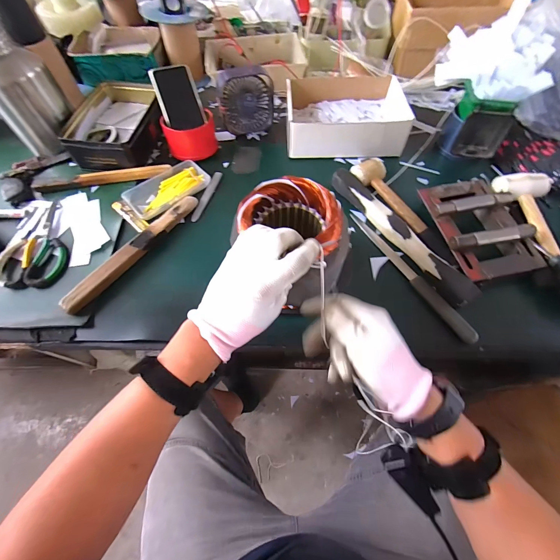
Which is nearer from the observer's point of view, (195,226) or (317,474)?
(195,226)

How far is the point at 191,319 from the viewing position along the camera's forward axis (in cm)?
31.0

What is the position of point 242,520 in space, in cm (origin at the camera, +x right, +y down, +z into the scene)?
(-5.7, 36.7, 44.4)

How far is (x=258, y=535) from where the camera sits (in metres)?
0.429

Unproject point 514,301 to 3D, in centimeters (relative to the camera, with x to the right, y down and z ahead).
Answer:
(42.0, 3.9, 51.9)

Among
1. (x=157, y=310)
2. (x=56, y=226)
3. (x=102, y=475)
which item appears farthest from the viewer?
(x=56, y=226)

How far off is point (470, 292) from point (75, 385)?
129.2cm

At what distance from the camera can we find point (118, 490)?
247mm

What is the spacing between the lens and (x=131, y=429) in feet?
0.837

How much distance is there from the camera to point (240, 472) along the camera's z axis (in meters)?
0.507

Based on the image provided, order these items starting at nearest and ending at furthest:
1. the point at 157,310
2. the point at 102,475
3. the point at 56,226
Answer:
the point at 102,475, the point at 157,310, the point at 56,226

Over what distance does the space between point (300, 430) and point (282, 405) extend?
4.09 inches

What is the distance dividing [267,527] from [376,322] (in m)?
0.379

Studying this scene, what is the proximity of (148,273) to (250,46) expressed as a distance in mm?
702

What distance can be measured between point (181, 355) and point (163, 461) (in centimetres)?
28.9

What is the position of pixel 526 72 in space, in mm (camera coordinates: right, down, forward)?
(416, -350, 490)

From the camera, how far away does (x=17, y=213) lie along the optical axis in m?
0.552

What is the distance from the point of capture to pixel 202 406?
0.536m

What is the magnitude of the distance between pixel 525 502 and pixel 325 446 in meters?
0.857

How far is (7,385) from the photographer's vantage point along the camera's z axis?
3.686 feet

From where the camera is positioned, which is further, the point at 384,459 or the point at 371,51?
the point at 371,51

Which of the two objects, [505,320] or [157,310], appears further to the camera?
[505,320]

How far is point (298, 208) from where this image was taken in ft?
1.300
